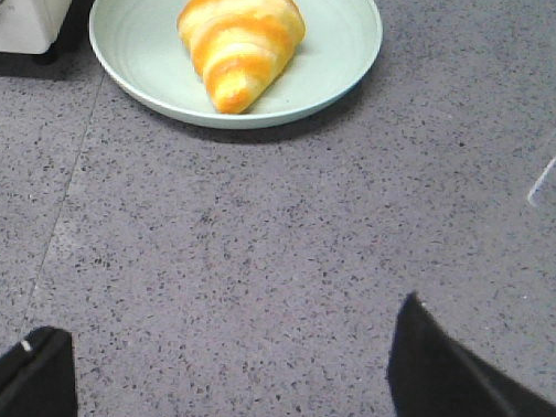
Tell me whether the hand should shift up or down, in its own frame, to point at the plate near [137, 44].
up
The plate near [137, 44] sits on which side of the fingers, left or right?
left
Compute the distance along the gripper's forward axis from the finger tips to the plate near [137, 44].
12.0 inches
